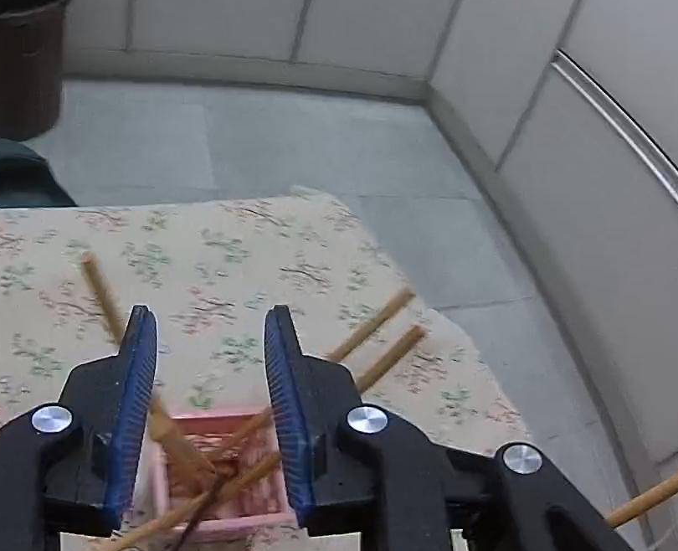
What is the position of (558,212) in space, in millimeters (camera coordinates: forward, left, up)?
(975, -450, 109)

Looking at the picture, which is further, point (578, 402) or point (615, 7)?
point (578, 402)

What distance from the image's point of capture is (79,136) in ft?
3.079

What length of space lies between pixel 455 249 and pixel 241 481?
84.4cm

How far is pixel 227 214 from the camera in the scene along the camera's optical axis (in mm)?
534

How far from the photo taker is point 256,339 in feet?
1.498

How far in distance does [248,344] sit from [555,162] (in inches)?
30.91

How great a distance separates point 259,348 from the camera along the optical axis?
1.484 feet

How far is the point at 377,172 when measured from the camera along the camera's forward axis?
1.153 m

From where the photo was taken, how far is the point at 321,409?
9.1cm

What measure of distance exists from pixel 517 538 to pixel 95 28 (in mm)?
1207

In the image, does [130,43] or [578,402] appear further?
[130,43]

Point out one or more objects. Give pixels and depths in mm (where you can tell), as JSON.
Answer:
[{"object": "pink holder", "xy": [220, 474]}, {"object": "floral tabletop", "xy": [15, 302], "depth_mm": 390}]

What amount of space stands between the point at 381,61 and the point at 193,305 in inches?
40.51

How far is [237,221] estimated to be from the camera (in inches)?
21.00

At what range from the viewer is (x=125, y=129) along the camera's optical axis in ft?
3.268

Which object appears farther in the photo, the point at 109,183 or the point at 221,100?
the point at 221,100

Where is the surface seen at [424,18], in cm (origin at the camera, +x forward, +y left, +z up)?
(119.4, -24.7, 63.7)
